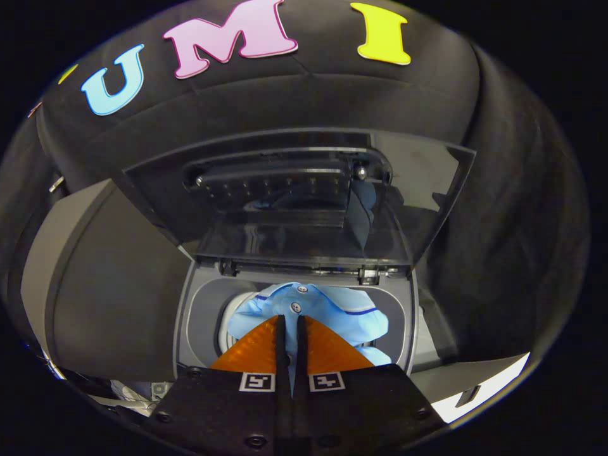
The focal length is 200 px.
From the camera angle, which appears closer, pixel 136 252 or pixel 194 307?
pixel 136 252

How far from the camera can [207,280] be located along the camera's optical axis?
13.53 inches

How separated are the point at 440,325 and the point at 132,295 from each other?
3.066 feet

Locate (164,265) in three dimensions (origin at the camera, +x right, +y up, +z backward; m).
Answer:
(-0.261, -0.080, -0.311)

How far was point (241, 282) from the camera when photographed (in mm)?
362

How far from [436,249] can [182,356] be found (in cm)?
85.7

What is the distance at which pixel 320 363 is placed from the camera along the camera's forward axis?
0.07 meters

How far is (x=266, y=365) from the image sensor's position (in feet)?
0.24

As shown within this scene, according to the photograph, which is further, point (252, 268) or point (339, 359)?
point (252, 268)

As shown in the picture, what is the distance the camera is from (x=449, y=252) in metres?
0.60

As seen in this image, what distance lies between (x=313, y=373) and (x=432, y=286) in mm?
798

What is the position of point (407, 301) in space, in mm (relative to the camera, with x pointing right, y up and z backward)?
(177, -140, -291)

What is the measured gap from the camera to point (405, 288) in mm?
307

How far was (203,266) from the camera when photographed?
0.37 meters

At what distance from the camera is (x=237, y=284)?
36.9 cm

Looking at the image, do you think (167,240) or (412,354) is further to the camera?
(167,240)

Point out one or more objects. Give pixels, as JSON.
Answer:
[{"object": "light blue shirt", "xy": [326, 310]}, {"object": "washing machine", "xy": [117, 297]}]
